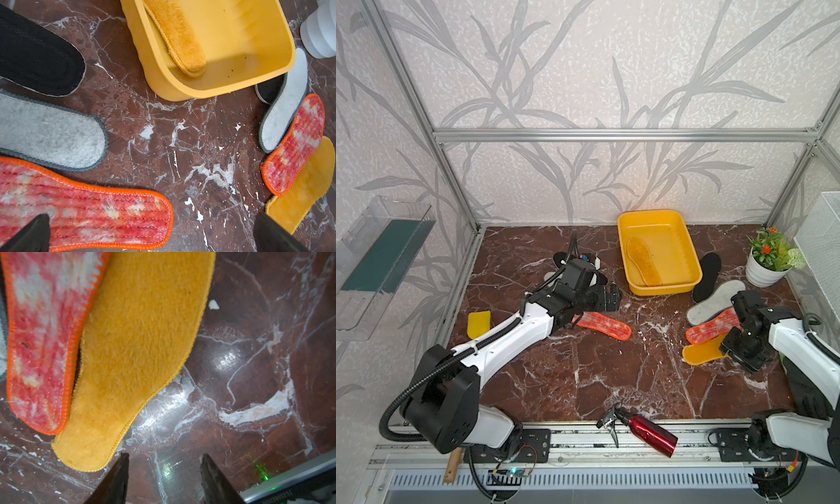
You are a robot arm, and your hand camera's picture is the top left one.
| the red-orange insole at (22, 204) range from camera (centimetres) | 18.7 |
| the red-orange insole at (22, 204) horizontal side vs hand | left |
